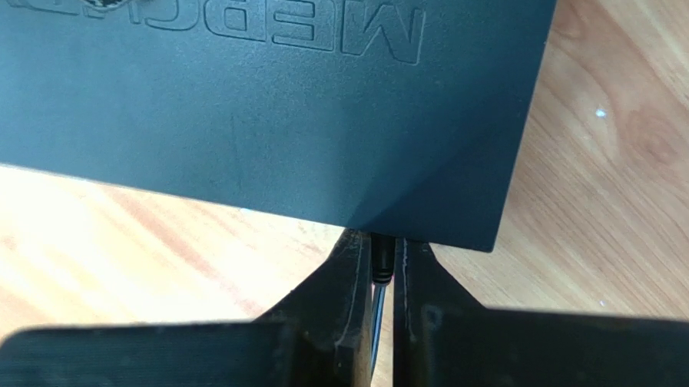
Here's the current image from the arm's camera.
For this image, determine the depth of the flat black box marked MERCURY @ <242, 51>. roughly 4.2 inches
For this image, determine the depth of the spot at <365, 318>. roughly 3.4 inches
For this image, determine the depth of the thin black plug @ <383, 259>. roughly 4.8 inches
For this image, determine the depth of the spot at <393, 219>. roughly 4.7 inches
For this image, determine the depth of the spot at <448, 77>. roughly 4.0 inches
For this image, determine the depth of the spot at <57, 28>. roughly 4.4 inches
